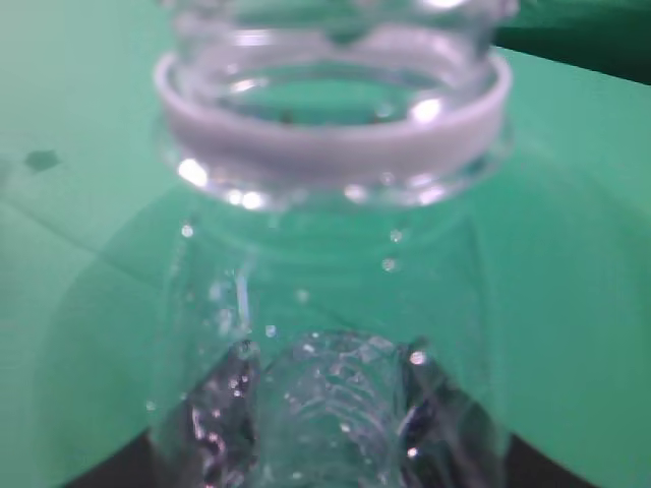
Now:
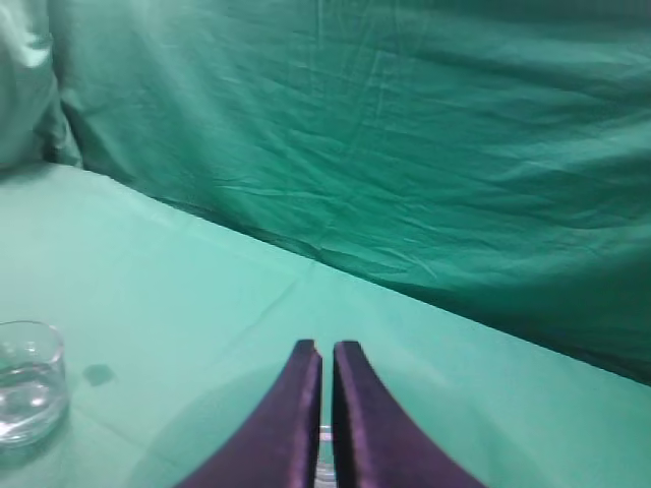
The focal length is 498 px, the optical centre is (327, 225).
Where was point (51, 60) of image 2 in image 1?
out of view
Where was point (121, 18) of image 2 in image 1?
out of view
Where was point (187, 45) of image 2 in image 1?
out of view
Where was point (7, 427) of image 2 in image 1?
out of view
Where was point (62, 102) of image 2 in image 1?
out of view
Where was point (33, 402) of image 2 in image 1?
out of view
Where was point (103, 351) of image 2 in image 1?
[52, 133]
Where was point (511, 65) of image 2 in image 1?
out of view
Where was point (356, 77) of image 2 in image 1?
out of view
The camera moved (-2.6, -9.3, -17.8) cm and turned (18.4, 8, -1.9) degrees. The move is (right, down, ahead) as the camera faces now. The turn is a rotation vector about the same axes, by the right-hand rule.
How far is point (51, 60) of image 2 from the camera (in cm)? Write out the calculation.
In image 1: out of view, so can't triangulate
Depth ≈ 83.1 cm
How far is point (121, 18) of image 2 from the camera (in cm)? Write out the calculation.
In image 1: out of view, so can't triangulate
Depth ≈ 75.3 cm
